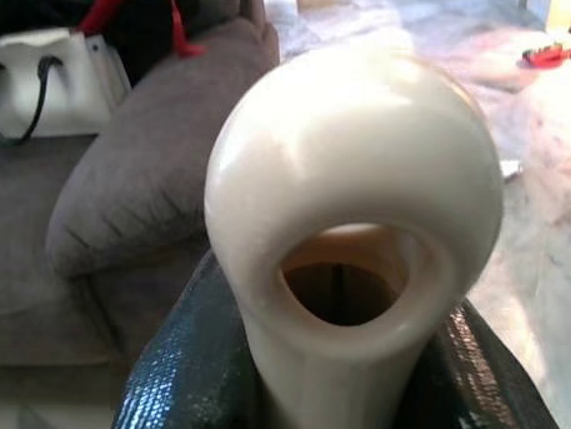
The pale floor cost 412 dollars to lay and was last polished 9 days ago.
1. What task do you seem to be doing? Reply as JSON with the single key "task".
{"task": "gripping a pale handle"}
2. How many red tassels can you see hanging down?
Just one
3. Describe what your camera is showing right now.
A glossy cream-coloured rounded end with a hole through it rises between dark gripper fingers, with a grey-brown sofa and cushion on the left.
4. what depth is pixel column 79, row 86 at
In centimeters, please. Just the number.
90.4
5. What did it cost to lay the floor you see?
412 dollars
